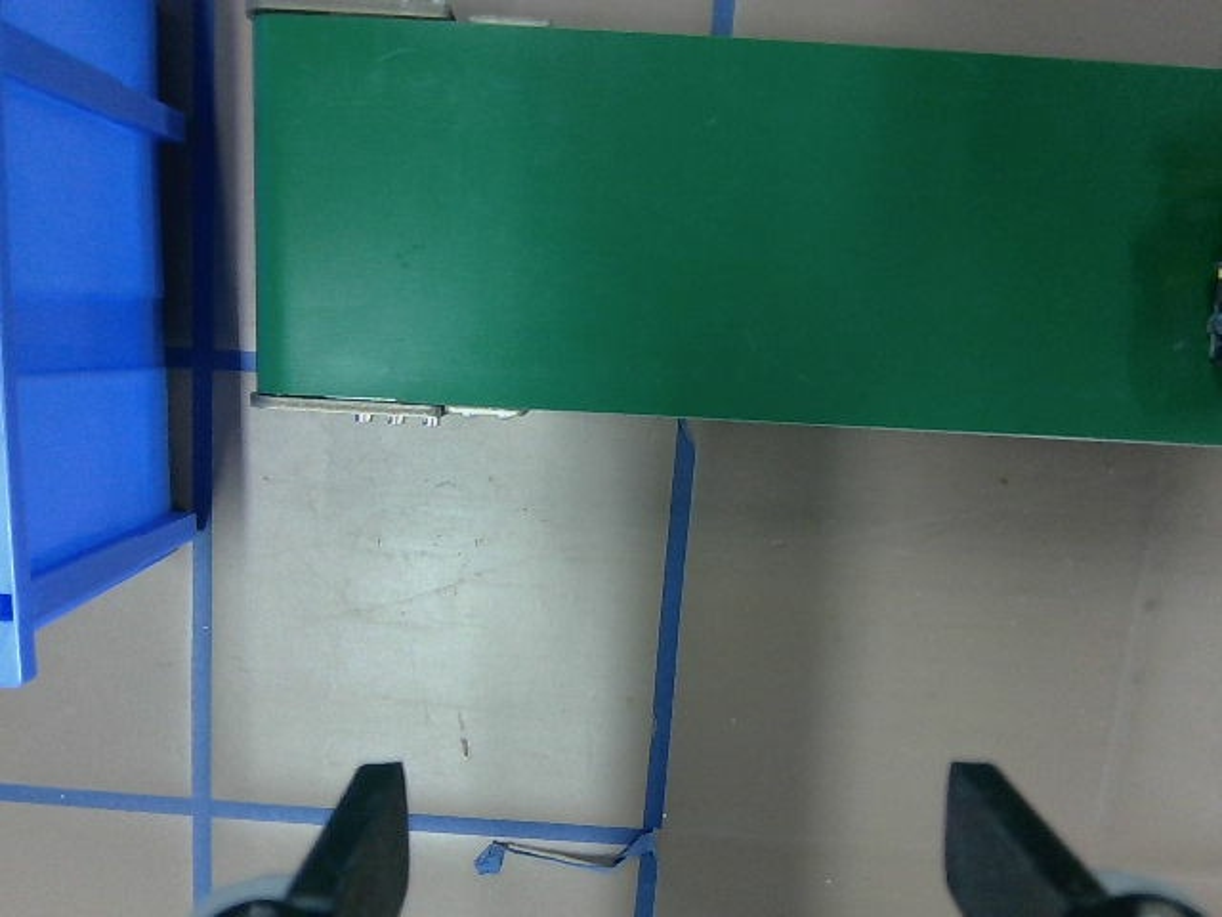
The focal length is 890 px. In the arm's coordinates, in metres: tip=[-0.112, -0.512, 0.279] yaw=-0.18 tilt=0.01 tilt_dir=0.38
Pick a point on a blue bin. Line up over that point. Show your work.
Blue bin: at (86, 516)
Going straight down, the gripper lands at: (640, 514)
Error right in the image ≈ -0.231 m
Error up in the image ≈ 0.019 m
Image right, in the arm's axes = (cos(yaw), sin(yaw)) = (cos(-0.18), sin(-0.18)) = (0.984, -0.179)
Image up, in the arm's axes = (-sin(yaw), cos(yaw)) = (0.179, 0.984)
Move = error right × image right + error up × image up = -0.231 × (0.984, -0.179) + 0.019 × (0.179, 0.984) = (-0.224, 0.060) m
Goal = tip + move = (-0.112, -0.512) + (-0.224, 0.060) = (-0.336, -0.452) m
Length of the move = √((-0.224)² + 0.060²) = 0.232 m
Lined up to begin with (within 0.02 m)? 0.232 ≥ 0.02, so no
